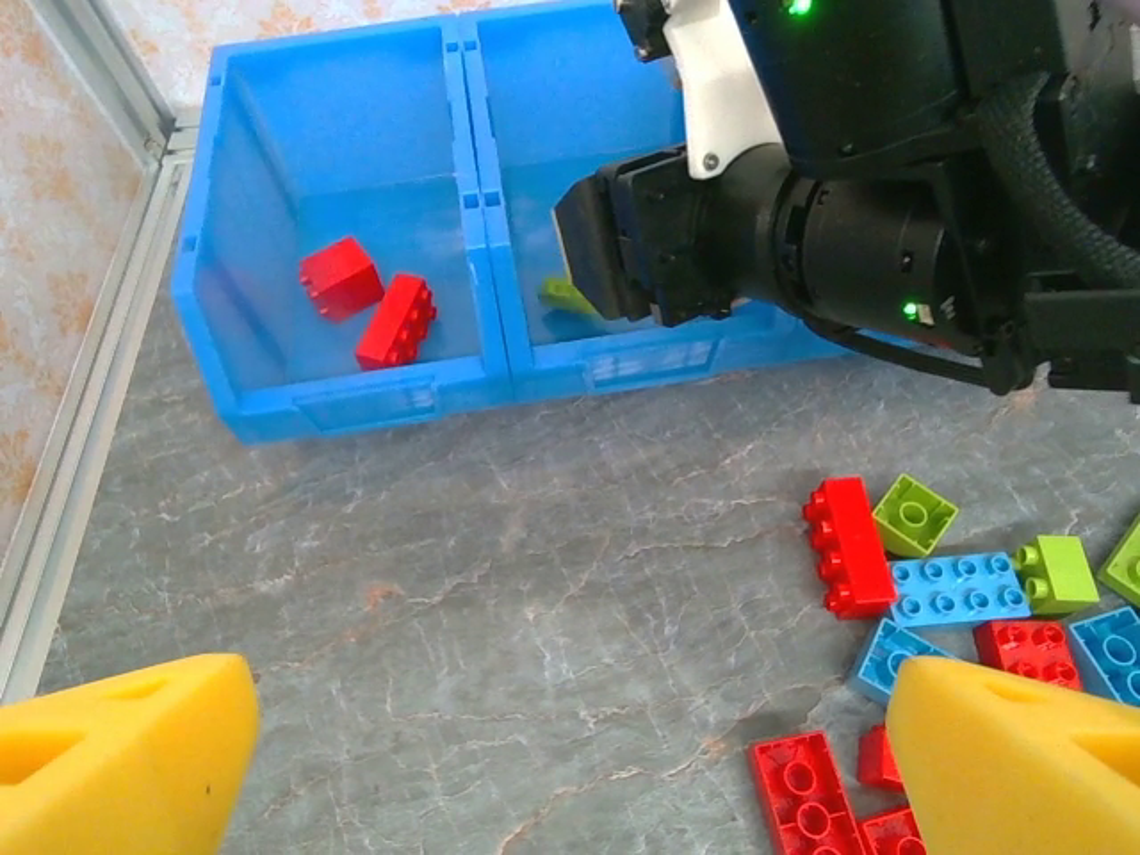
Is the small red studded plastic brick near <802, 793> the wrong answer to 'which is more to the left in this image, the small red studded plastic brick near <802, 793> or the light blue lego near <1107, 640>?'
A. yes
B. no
B
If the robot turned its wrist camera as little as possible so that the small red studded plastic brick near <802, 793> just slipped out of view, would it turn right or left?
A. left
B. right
A
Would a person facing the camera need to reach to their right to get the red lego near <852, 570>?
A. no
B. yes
A
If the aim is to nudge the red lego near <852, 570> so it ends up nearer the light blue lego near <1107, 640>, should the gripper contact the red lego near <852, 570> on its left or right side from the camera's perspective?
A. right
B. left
B
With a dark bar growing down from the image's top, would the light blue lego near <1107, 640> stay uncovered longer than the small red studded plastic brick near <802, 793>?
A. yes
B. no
B
